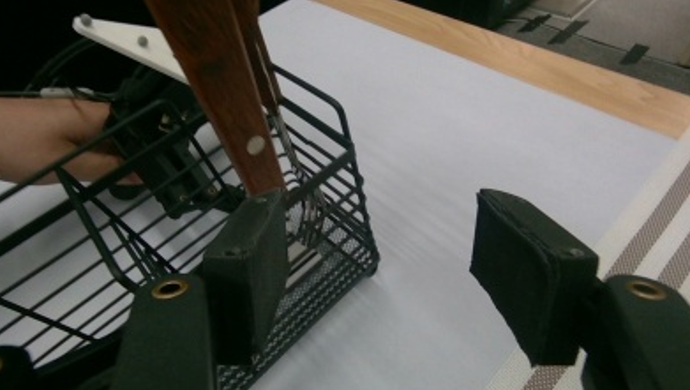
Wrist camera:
farther object (the wooden handle at pixel [214, 80] | pixel [523, 89]): pixel [523, 89]
pixel [592, 67] to pixel [240, 159] dist (cm): 42
nearer of pixel [300, 330] and pixel [592, 67]: pixel [300, 330]
front-most of pixel [457, 329], pixel [246, 87]: pixel [246, 87]
